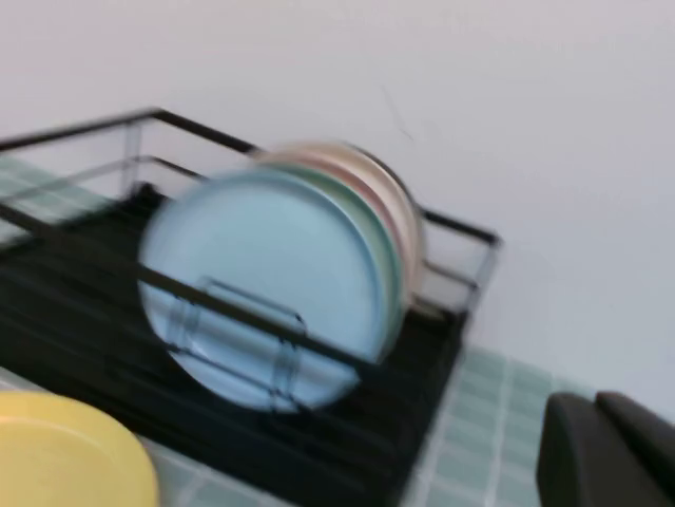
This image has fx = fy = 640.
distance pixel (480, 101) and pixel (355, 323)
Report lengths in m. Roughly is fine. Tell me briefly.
That's roughly 0.24 metres.

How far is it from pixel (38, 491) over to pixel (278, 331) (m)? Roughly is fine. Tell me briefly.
It comes to 0.16 metres.

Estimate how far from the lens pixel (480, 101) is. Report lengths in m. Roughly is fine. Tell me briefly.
Looks like 0.54 metres.

